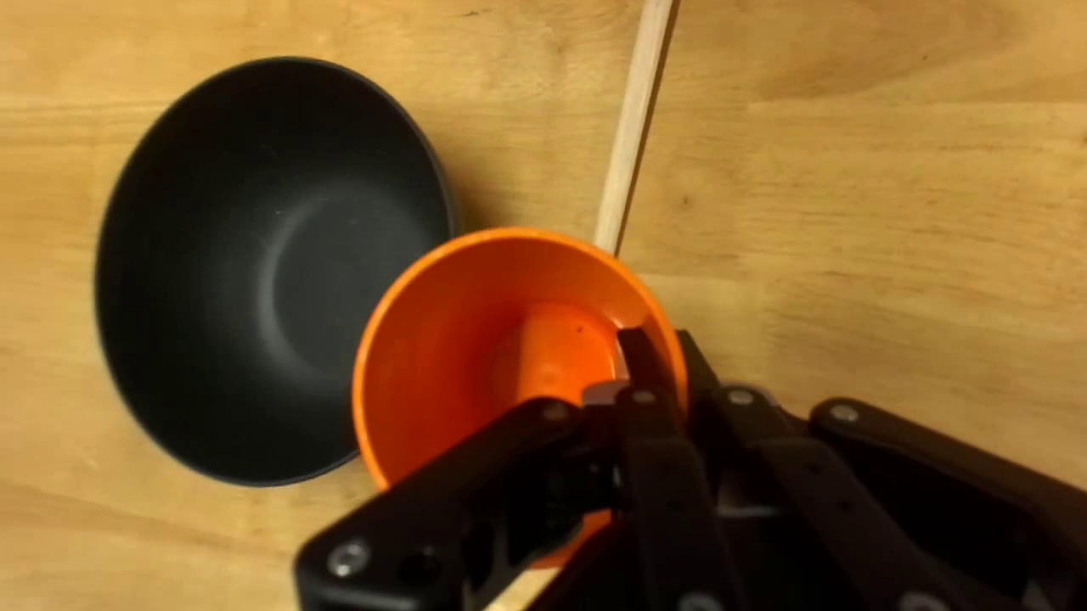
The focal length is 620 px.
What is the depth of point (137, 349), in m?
0.272
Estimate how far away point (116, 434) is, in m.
0.342
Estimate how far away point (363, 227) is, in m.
0.306
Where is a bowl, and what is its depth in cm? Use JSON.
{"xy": [213, 255], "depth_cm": 30.2}
